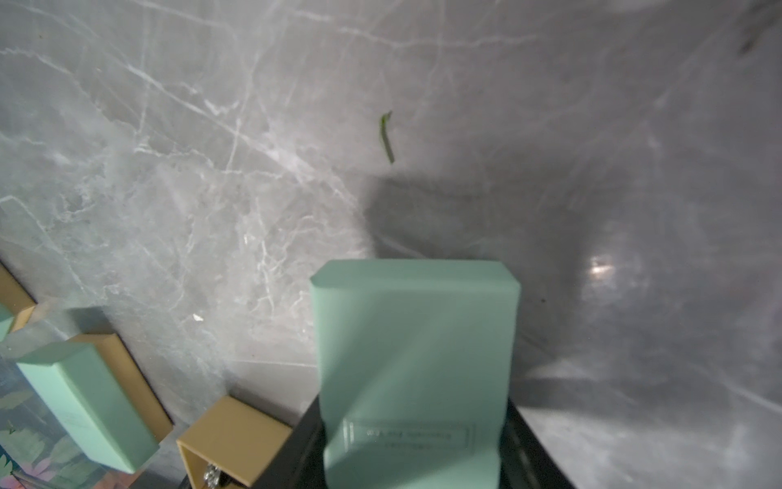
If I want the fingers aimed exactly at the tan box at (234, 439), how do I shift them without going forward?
Left 3.3 inches, down 2.2 inches
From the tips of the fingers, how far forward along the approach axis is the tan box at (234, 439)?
0.7 inches
